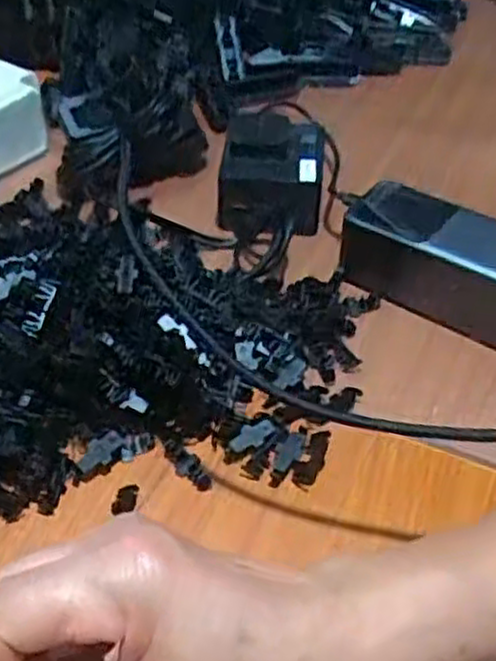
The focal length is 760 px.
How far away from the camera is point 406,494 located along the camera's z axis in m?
0.397

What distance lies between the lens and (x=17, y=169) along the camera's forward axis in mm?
606

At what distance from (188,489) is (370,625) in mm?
166

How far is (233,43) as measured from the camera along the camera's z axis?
702mm

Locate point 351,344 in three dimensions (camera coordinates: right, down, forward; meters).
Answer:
(0.061, 0.009, 0.460)

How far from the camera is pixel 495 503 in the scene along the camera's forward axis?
39.4 cm

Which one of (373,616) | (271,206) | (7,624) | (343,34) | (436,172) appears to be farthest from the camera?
(343,34)

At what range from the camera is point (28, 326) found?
39.5 centimetres

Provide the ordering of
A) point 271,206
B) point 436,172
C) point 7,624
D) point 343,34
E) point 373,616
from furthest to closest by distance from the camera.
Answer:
point 343,34 → point 436,172 → point 271,206 → point 373,616 → point 7,624

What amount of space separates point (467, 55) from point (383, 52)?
8.5 cm

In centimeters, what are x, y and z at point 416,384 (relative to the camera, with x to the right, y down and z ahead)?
(9.7, 3.2, 44.8)

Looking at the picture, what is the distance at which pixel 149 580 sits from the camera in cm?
21.9

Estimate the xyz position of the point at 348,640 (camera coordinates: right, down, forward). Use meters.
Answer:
(0.032, 0.098, 0.238)

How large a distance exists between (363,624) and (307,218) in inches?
12.96

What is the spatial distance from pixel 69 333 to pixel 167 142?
22.6cm

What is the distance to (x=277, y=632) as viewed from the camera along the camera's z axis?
23.0 cm

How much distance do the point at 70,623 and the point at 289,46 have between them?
0.616 m

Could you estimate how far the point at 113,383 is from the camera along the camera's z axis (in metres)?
0.404

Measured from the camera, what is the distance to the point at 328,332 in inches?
18.04

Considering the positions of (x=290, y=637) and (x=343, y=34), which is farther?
(x=343, y=34)

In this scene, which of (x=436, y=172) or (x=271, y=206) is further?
(x=436, y=172)

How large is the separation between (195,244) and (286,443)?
7.15 inches
